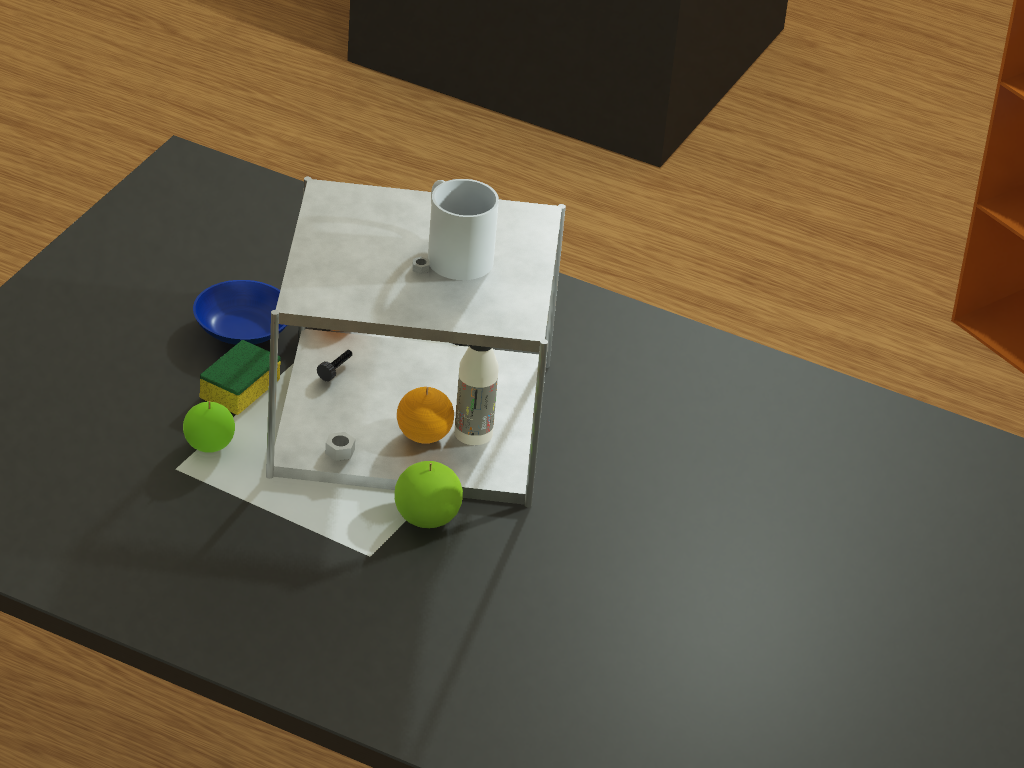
[request] Taking depth into account, what's the distance between the nut located at column 420, row 265 and the sponge located at column 237, row 377? (Unit: metres) Reply in plain English.
[reply] That's roughly 0.31m.
[request] camera to the nut located at column 420, row 265 distance pls
(Unit: metres) Reply in plain English.
[reply] Estimated at 3.77m.
[request] depth of the point at column 438, row 457
(Unit: metres) Reply in plain English.
[reply] Somewhere near 3.87m.
